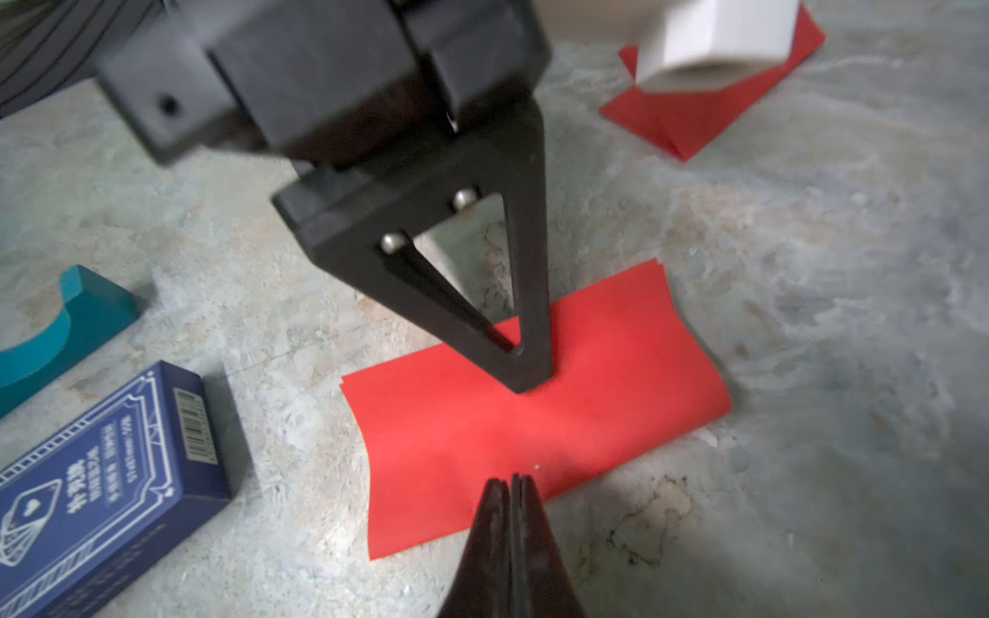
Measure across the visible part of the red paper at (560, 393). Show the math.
Actual size ~ 11.9 cm
Opposite edges: (370, 466), (695, 343)
Apparent size = sqrt((695 - 370)**2 + (466 - 343)**2) = 347 px
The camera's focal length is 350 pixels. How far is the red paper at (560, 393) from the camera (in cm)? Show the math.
Depth = focal length * actual size / apparent size = 350 * 11.9 / 347 = 12.0 cm
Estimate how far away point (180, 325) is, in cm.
17.2
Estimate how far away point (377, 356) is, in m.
0.146
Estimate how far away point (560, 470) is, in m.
0.110
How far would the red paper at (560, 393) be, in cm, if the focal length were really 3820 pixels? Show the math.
Depth = focal length * actual size / apparent size = 3820 * 11.9 / 347 = 131.0 cm
